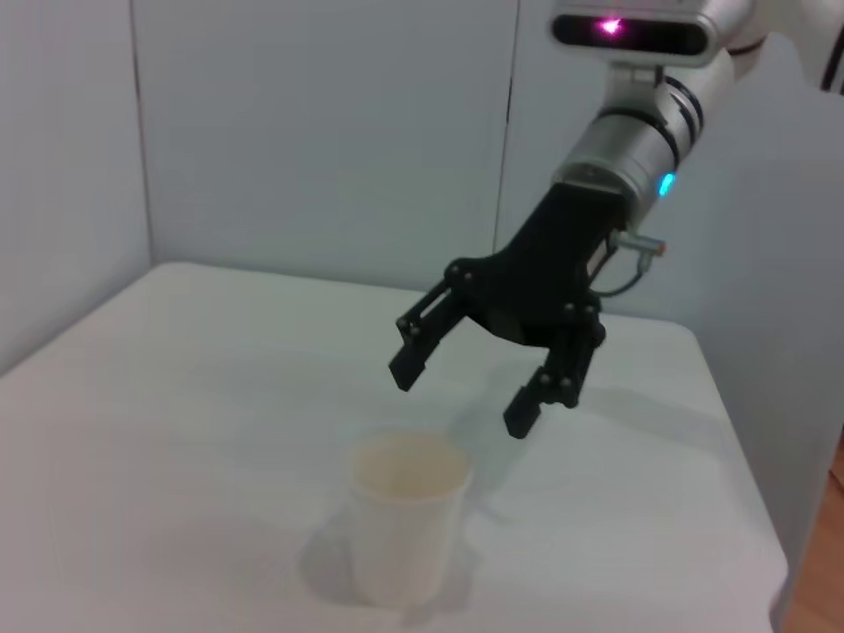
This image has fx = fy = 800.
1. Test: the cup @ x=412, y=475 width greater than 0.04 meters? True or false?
true
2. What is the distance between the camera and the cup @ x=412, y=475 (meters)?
The depth is 0.460 meters.
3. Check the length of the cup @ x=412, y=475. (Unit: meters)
0.096 meters, roughly.
